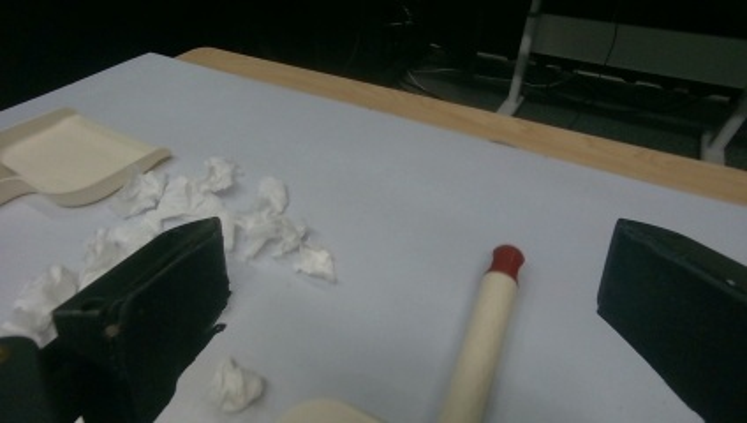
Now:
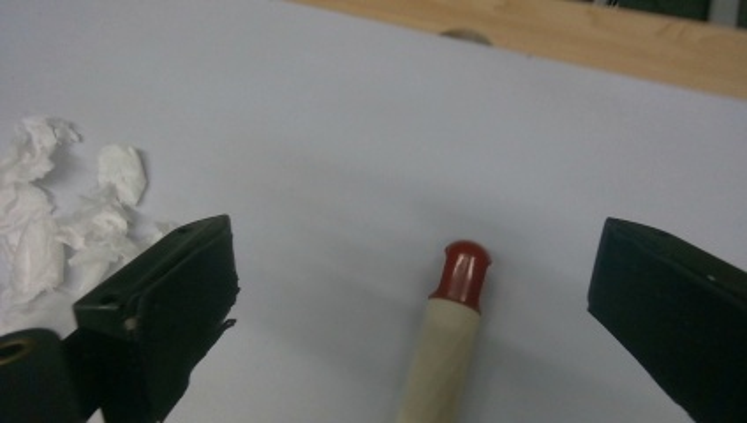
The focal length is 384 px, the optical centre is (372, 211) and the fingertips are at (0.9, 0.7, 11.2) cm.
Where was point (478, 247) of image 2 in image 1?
[516, 249]
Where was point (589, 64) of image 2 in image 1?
[587, 168]
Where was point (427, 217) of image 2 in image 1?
[478, 236]
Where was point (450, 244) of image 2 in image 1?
[496, 247]
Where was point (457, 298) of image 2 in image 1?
[502, 270]
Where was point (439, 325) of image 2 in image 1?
[490, 286]
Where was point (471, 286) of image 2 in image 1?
[512, 266]
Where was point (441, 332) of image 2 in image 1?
[493, 289]
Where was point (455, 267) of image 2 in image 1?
[501, 255]
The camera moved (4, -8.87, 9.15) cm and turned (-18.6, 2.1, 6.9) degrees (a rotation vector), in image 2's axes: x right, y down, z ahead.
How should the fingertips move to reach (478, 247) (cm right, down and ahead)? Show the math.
Match in image 1: (516, 249)
Lens distortion: small
Without the rotation = (516, 249) rotated by (18.6, -2.1, -6.9) degrees = (500, 106)
Parallax in y = 106 - 247 = -141 px
Pixels from centre = 106 - 211 = -105 px
Depth = (focal length * move down - pixels from centre * move ahead) / parallax = (384 * (-8.87) - (-105) * 9.15) / (-141) = (-3406.08 - (-960.75)) / (-141) = -2445.33 / (-141) = 17.3 cm
Right of the camera = (x - centre x) * depth / focal length = (478 - 372) * 17.3 / 384 = 4.8 cm
Down from the camera = (y - centre y) * depth / focal length = (247 - 211) * 17.3 / 384 = 1.6 cm
Offset = (right, down, depth) - fingertips = (4.8, 1.6, 17.3) - (0.9, 0.7, 11.2) = (3.9, 0.9, 6.1) cm
If I closed now, would that point be between the fingertips? no
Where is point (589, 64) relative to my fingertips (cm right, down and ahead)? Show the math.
Match in image 1: (587, 168)
Lens distortion: small
Without the rotation = (587, 168) rotated by (18.6, -2.1, -6.9) degrees = (575, 6)
Parallax in y = 6 - 64 = -58 px
Pixels from centre = 6 - 211 = -205 px
Depth = (focal length * move down - pixels from centre * move ahead) / parallax = (384 * (-8.87) - (-205) * 9.15) / (-58) = (-3406.08 - (-1875.75)) / (-58) = -1530.33 / (-58) = 26.4 cm
Right of the camera = (x - centre x) * depth / focal length = (589 - 372) * 26.4 / 384 = 14.9 cm
Down from the camera = (y - centre y) * depth / focal length = (64 - 211) * 26.4 / 384 = -10.1 cm
Offset = (right, down, depth) - fingertips = (14.9, -10.1, 26.4) - (0.9, 0.7, 11.2) = (14.0, -10.8, 15.2) cm
If I closed now, would that point be between the fingertips? no
